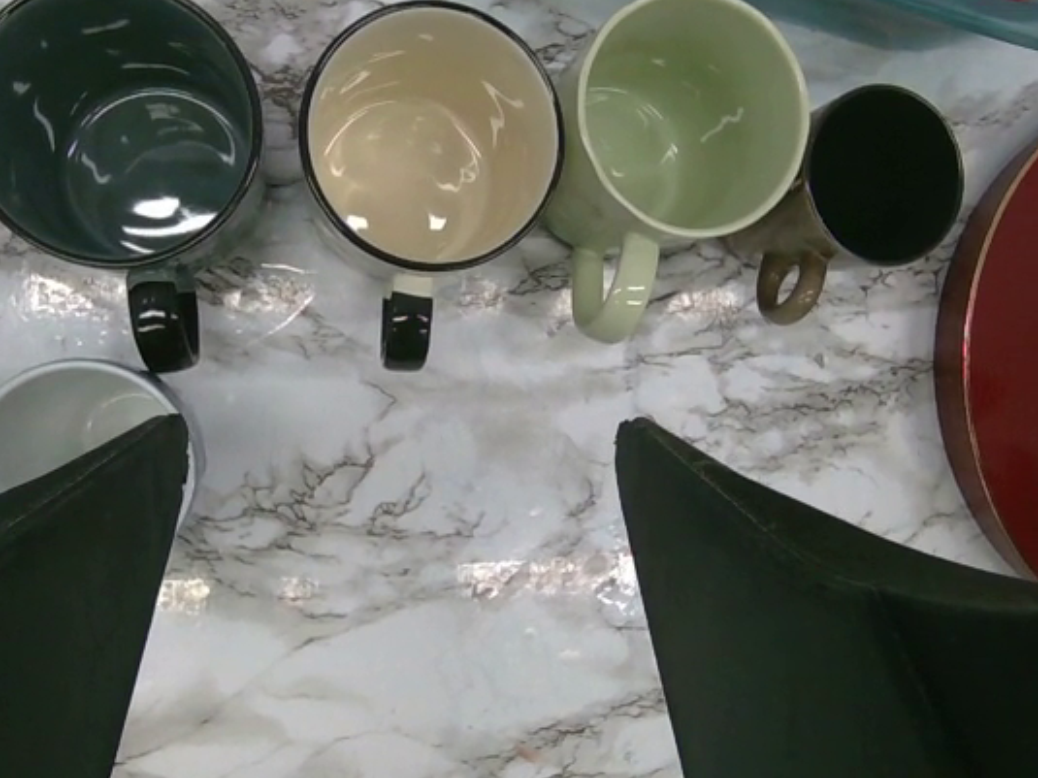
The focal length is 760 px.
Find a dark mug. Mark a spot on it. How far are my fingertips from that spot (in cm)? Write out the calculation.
Where the fingertips would meet: pixel (399, 437), depth: about 14.9 cm
Dark mug: pixel (109, 117), depth: about 30.3 cm
Ahead = object depth - fingertip depth = 30.3 - 14.9 = 15.4 cm
Right of the fingertips: about -12.3 cm
Down from the fingertips: about -10.9 cm
Total distance = sqrt(ahead^2 + right^2 + down^2) = sqrt(15.4^2 + (-12.3)^2 + (-10.9)^2) = 22.5 cm
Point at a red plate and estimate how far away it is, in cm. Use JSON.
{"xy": [994, 311], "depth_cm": 37.7}
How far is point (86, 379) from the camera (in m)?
0.24
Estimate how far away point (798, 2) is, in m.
0.34
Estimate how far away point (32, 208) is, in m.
0.25
